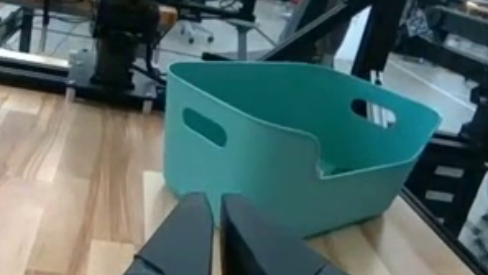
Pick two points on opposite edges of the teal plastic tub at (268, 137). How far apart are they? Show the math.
Physical size ≈ 25.7 cm
Opposite edges: (165, 119), (409, 172)
Apparent size = sqrt((409 - 165)^2 + (172 - 119)^2) = 250 px
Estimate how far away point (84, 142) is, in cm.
61.8
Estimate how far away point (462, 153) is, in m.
0.821
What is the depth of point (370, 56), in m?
0.765
